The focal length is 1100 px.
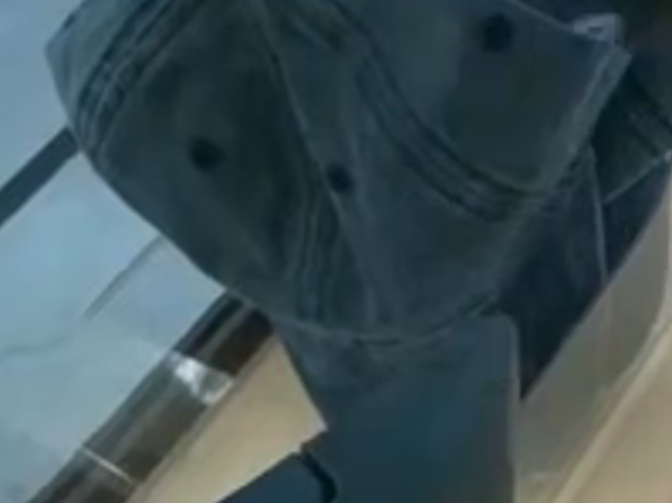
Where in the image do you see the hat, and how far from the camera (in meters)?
[376, 126], 0.318 meters

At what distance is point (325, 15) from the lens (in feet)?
1.020

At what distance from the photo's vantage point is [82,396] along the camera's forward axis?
0.496m

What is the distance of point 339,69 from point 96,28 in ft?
0.268

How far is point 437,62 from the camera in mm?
301

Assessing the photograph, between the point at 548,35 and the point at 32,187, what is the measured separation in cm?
179.3

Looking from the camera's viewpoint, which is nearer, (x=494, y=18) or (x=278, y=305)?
(x=494, y=18)

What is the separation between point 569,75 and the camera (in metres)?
0.286

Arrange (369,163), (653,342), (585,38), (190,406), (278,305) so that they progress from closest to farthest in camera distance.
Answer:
(585,38) < (369,163) < (278,305) < (653,342) < (190,406)

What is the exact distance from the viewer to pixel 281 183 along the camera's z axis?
34.9 cm

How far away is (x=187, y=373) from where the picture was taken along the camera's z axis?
19.46 inches

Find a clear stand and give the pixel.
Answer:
(612,258)

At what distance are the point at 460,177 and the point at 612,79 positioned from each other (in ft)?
0.173

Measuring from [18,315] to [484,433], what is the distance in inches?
71.02

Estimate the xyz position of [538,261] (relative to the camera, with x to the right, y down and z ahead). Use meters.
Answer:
(0.063, 0.003, 0.335)

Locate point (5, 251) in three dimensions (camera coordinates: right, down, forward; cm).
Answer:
(-51.8, -0.4, 192.2)

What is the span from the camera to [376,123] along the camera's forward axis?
12.49 inches

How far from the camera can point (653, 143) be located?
1.024ft

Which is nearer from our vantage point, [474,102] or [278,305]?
[474,102]
